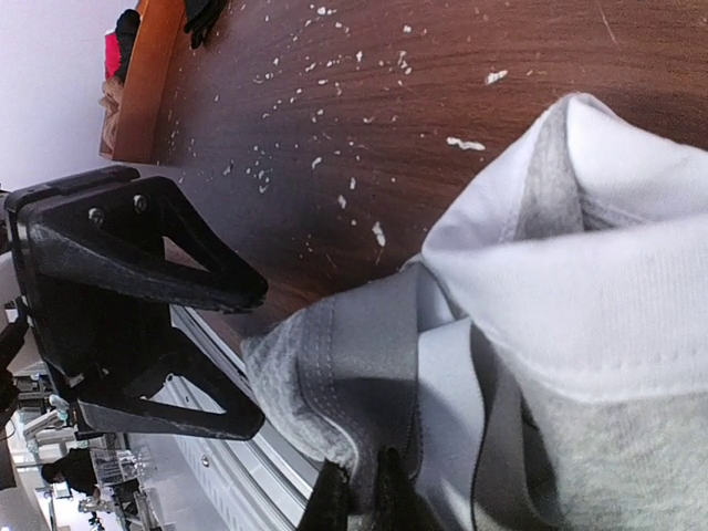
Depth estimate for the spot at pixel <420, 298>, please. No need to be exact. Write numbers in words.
ten centimetres
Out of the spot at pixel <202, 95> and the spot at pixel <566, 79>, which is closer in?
the spot at pixel <566, 79>
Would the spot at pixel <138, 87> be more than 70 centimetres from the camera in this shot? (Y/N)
N
